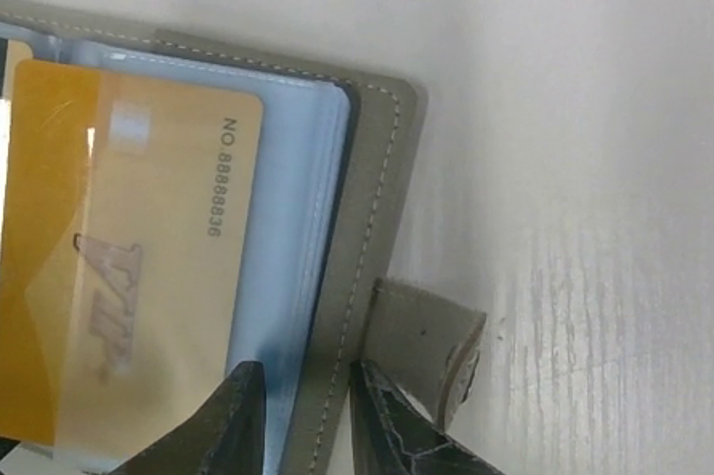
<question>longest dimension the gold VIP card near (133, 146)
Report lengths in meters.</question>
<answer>0.085 meters.</answer>
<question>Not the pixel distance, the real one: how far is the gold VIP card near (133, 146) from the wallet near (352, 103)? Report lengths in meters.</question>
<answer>0.047 meters.</answer>
